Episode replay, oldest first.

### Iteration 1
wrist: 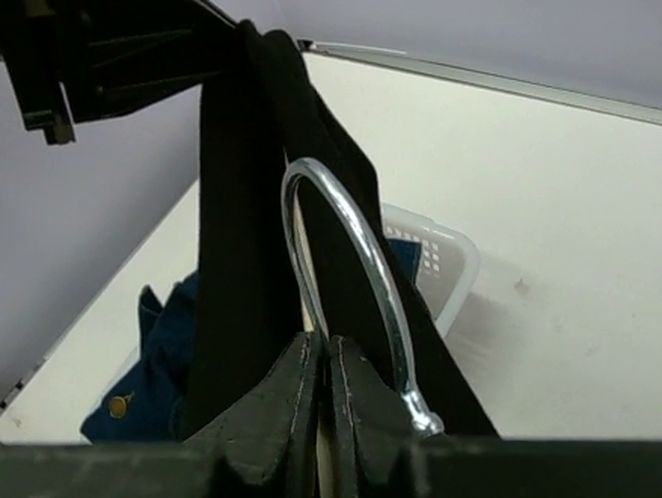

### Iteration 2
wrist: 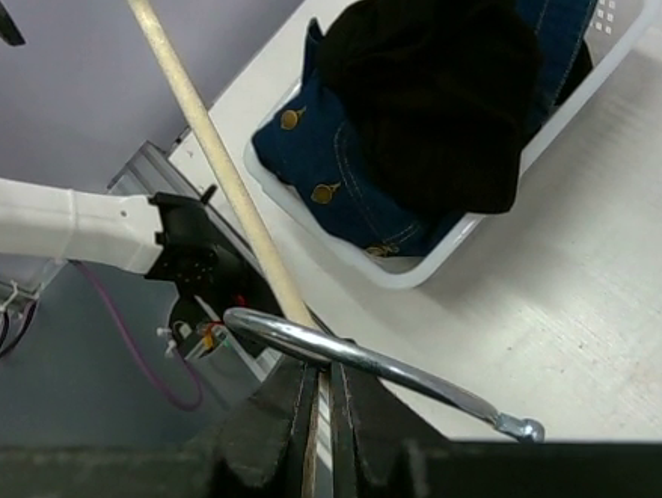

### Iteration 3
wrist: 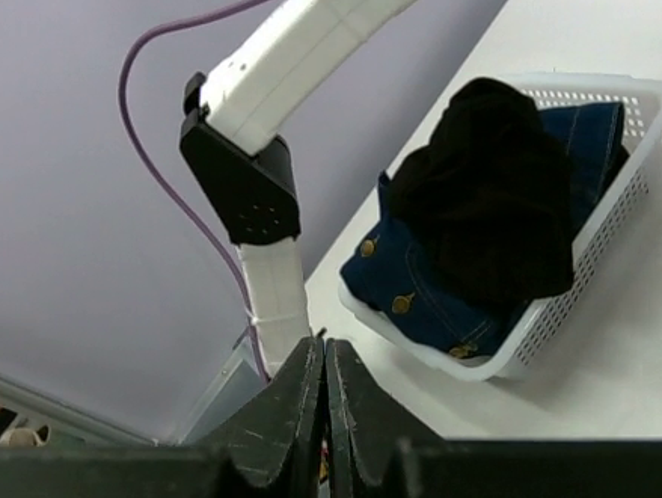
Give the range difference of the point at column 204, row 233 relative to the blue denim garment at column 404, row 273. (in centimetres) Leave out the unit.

31.8

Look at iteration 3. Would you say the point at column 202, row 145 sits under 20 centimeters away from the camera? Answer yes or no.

No

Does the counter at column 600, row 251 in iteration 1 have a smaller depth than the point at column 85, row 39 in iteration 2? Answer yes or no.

Yes

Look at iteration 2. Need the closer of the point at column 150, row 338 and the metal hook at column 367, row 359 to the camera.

metal hook at column 367, row 359

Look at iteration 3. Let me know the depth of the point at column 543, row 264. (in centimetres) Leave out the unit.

50.4

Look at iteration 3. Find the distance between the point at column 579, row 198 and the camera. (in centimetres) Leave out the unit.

55.4

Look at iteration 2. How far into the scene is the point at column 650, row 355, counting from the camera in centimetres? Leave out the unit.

48.6

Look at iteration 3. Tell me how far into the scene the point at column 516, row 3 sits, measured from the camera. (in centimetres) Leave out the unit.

99.0

